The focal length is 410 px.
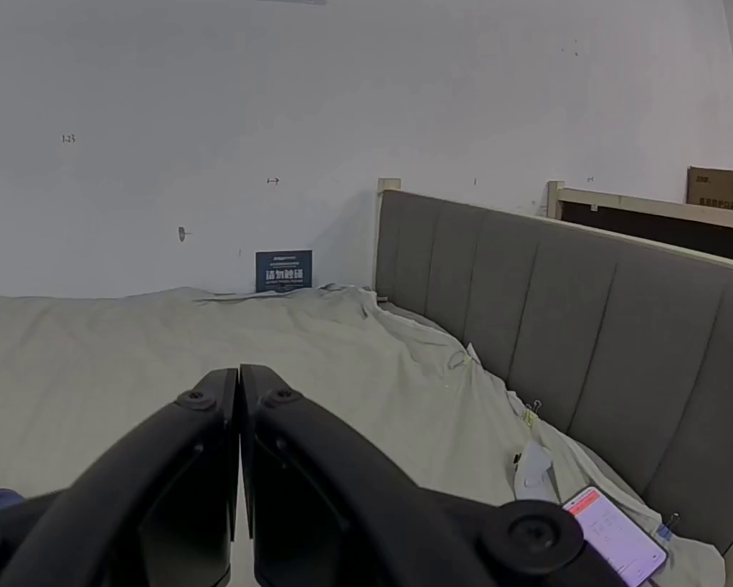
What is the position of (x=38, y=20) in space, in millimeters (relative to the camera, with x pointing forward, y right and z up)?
(694, -905, 753)

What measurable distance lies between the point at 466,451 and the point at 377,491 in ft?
1.843

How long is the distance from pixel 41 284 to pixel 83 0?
0.887m

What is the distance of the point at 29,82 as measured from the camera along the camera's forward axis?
0.750 metres

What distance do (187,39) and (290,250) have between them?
716 mm

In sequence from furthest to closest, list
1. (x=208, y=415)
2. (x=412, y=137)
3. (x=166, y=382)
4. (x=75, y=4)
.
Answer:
(x=412, y=137) > (x=75, y=4) > (x=166, y=382) > (x=208, y=415)

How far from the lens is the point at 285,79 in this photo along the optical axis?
1.066 m

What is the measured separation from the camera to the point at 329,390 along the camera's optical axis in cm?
70.4

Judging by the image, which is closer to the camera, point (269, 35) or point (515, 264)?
point (515, 264)

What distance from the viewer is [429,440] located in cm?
59.4

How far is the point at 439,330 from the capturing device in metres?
0.857

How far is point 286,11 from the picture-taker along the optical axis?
0.997 m

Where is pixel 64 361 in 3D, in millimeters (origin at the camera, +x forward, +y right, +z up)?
(635, -557, -164)

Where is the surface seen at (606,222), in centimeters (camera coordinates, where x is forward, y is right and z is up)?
(143.9, 94.7, 21.0)

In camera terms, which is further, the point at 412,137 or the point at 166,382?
the point at 412,137

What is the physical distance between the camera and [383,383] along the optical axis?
2.396 ft

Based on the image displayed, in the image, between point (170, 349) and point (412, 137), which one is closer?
point (170, 349)

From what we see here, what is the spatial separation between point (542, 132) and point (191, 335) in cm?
150.5

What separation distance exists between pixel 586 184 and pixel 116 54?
1959 mm

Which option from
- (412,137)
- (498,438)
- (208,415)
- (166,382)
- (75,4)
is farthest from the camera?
(412,137)

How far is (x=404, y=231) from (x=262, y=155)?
46.7 cm

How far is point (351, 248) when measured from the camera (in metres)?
1.321

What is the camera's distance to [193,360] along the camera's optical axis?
745 millimetres
